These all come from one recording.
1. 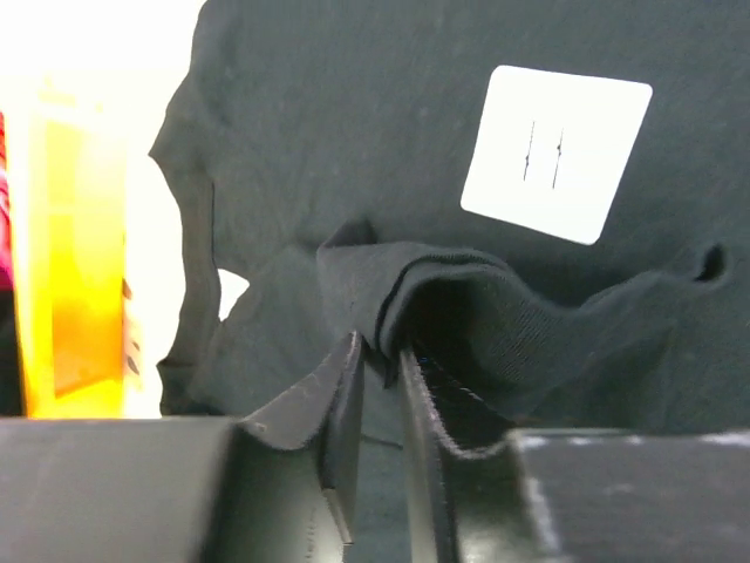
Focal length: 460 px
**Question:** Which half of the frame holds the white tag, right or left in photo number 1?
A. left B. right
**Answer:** B

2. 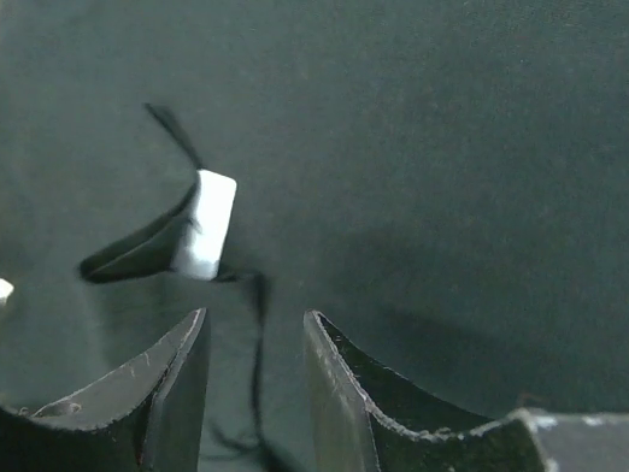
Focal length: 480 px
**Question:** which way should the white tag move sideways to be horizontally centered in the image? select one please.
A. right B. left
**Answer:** A

